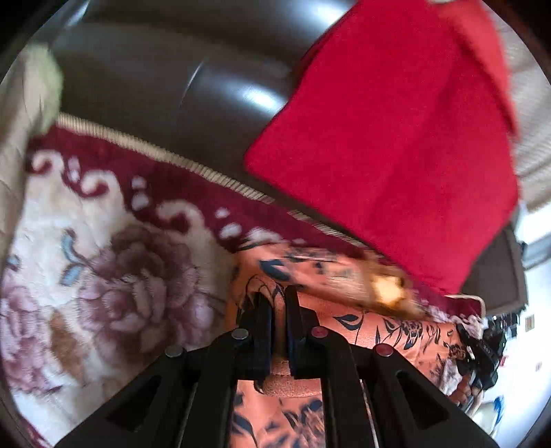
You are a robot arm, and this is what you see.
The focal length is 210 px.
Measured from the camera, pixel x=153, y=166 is 19.9cm away.
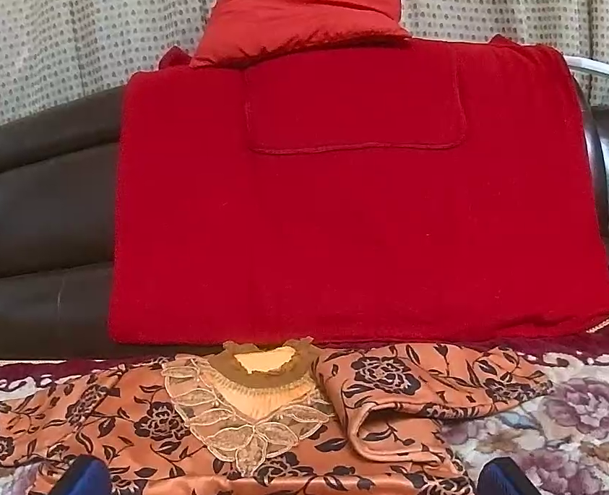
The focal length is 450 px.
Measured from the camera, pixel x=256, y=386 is 52.9cm away.
